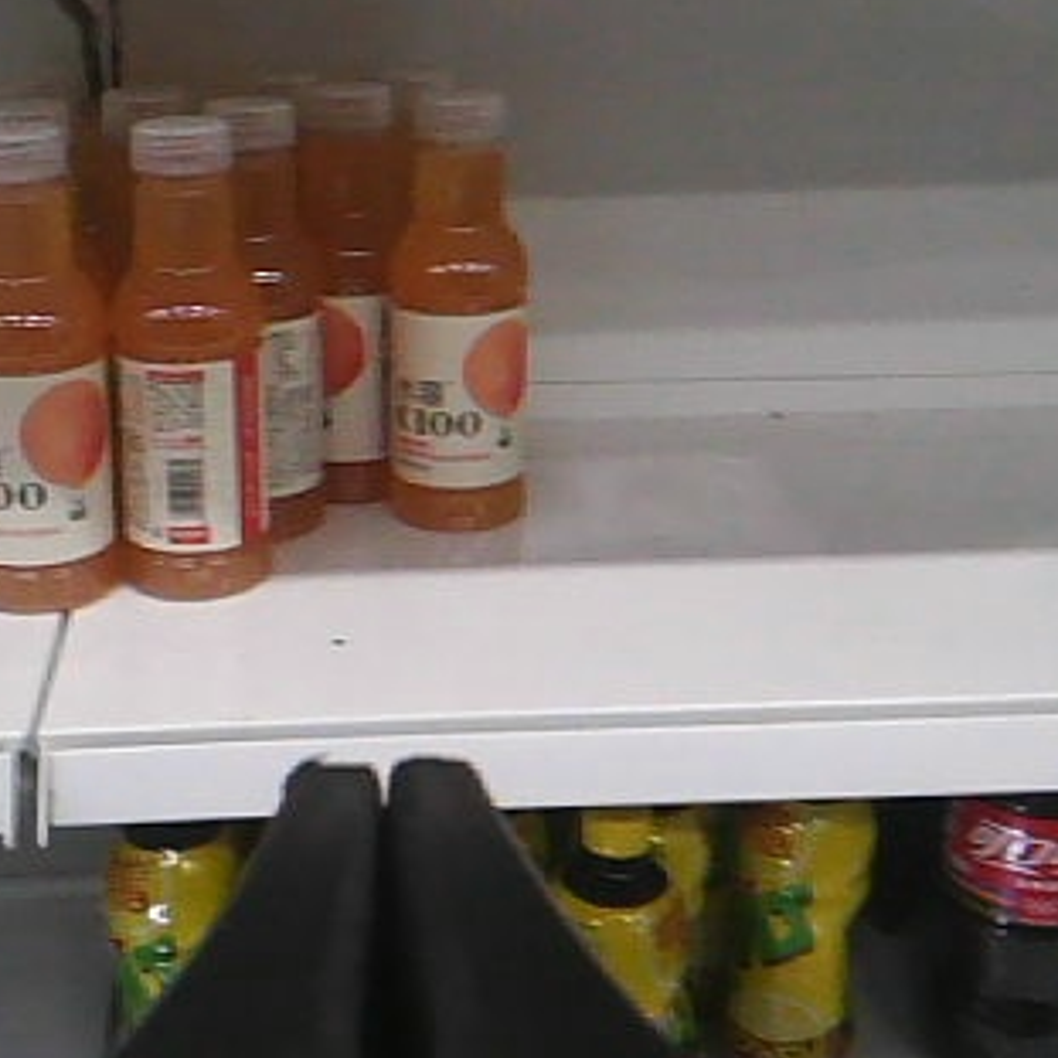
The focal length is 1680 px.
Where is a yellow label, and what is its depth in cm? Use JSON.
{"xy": [801, 848], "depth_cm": 79.2}
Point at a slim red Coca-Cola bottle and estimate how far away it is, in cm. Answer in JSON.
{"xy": [1029, 858], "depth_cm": 79.5}
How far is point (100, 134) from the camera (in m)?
0.739
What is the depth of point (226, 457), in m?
0.688
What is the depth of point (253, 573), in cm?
71.5
